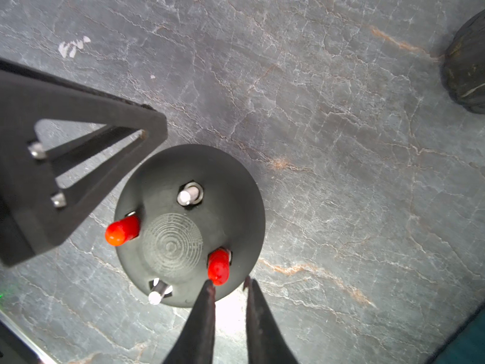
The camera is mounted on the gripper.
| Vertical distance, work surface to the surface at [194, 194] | 0.11 meters |
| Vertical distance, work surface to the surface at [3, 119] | 0.17 meters |
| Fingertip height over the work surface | 0.14 meters |
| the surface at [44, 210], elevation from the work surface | 0.16 meters |
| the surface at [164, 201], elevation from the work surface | 0.11 meters |
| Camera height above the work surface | 0.23 meters |
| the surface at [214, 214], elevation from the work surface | 0.11 meters |
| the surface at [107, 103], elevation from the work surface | 0.14 meters |
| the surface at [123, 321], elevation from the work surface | 0.00 meters |
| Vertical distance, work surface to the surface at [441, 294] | 0.00 meters |
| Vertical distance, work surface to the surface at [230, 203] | 0.10 meters |
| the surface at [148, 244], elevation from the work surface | 0.12 meters |
